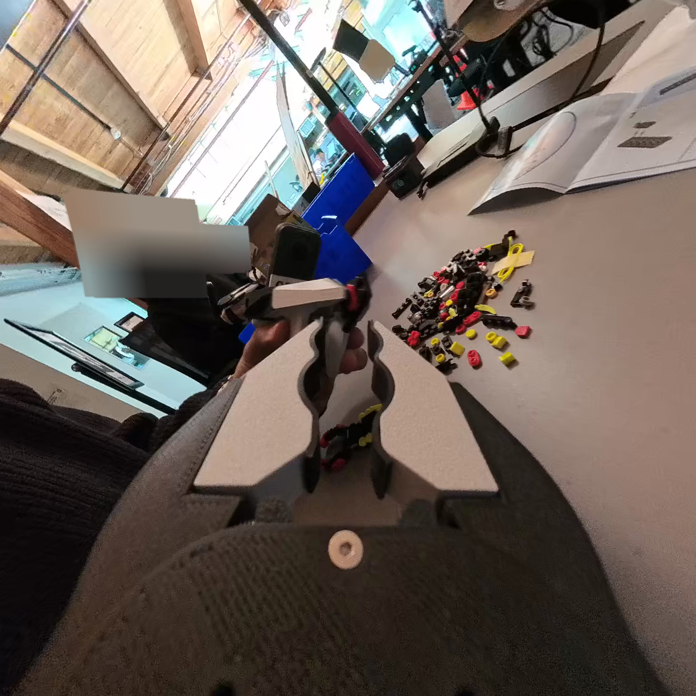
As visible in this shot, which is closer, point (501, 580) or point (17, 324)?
point (501, 580)

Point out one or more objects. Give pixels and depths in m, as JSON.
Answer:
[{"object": "open booklet", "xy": [602, 150], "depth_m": 0.244}, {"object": "blue bin", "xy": [339, 233], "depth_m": 0.503}]

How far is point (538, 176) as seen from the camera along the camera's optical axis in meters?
0.273

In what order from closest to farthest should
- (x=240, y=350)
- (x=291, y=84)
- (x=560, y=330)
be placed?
(x=560, y=330)
(x=240, y=350)
(x=291, y=84)

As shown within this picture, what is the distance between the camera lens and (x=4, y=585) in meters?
0.165

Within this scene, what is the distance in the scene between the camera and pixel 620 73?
294 mm

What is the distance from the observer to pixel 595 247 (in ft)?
0.656

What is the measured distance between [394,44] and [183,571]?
6110 millimetres

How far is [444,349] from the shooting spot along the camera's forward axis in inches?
10.02

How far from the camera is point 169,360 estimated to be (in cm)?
129.4

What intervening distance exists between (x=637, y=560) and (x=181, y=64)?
698.2 cm

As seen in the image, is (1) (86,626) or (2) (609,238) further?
(2) (609,238)

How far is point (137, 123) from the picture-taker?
466.9 centimetres

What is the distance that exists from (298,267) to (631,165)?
27.3cm

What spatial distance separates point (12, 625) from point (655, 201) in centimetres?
45.0

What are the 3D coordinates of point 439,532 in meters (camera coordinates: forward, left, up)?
(0.052, -0.016, -0.033)

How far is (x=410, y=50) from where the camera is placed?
239.1 centimetres

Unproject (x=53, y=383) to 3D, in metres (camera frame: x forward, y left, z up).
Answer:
(3.336, 3.360, -0.404)
